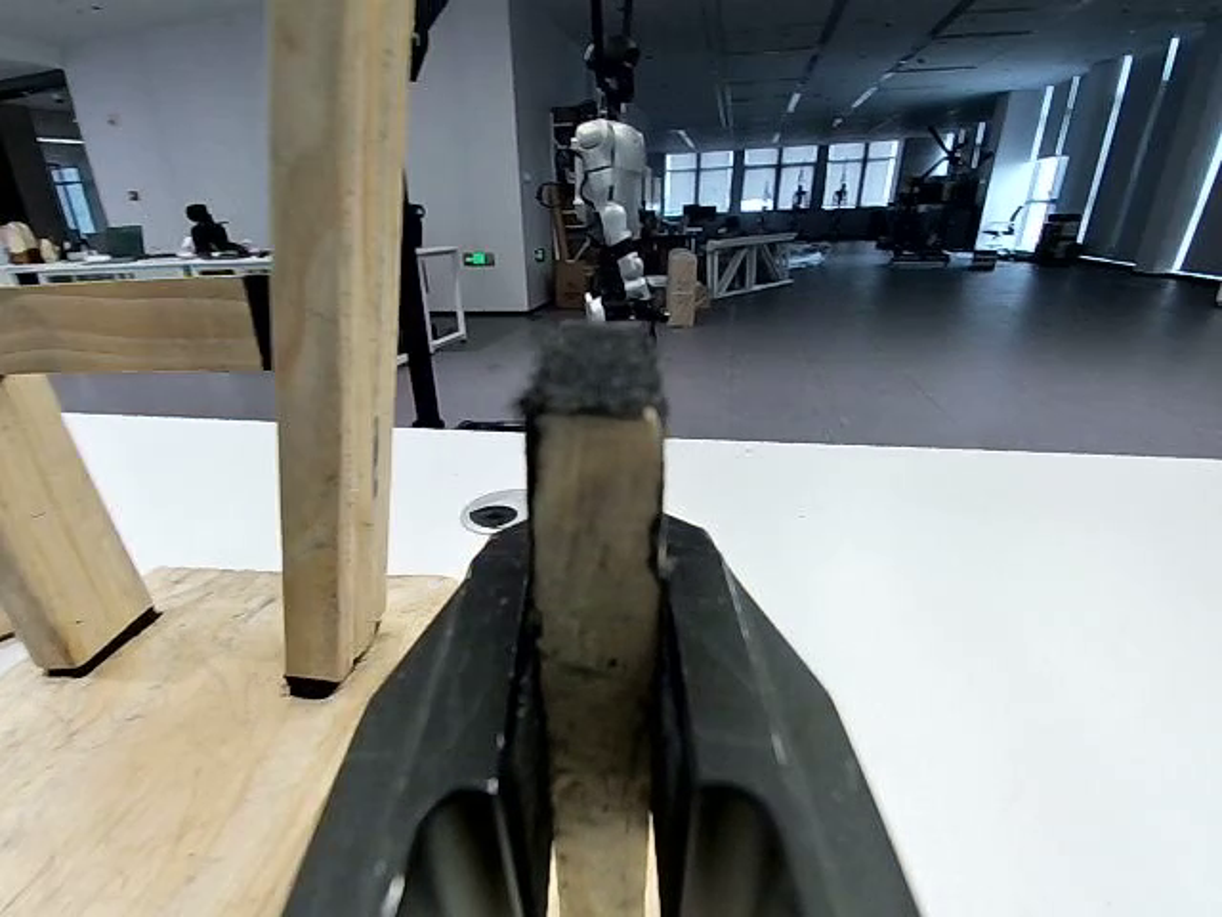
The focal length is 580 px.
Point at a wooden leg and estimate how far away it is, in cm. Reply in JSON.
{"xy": [337, 52], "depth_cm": 11.5}
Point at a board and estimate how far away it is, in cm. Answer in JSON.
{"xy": [167, 778], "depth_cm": 14.6}
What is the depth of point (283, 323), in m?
0.137
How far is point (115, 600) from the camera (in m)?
0.195
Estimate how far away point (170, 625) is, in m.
0.196
